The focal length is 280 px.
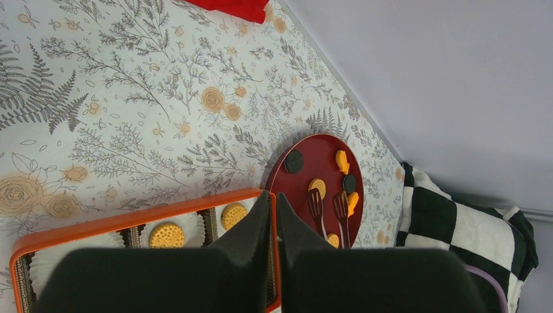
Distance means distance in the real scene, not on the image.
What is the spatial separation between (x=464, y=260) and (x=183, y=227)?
72.1cm

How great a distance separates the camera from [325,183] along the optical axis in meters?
0.620

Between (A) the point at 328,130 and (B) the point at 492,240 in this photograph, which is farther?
(B) the point at 492,240

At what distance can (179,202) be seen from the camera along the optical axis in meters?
0.411

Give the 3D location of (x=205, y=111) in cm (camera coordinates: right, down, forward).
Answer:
(-11.2, -7.5, 43.6)

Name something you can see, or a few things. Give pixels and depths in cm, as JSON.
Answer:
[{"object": "orange box", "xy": [130, 220], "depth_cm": 32.8}]

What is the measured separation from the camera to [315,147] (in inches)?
23.43

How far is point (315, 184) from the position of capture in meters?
0.595

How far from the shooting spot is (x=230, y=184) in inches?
18.42

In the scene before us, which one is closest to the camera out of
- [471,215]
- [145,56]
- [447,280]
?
[447,280]

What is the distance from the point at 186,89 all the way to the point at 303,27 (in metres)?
0.298

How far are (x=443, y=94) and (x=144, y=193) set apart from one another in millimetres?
597

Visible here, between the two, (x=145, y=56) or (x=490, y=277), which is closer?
(x=145, y=56)

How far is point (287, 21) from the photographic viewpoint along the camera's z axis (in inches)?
21.48

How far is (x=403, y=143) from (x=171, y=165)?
0.672 m

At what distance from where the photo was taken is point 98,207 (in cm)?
34.4

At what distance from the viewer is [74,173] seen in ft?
1.075

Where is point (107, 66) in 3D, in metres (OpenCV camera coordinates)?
(-0.213, -0.116, 0.348)
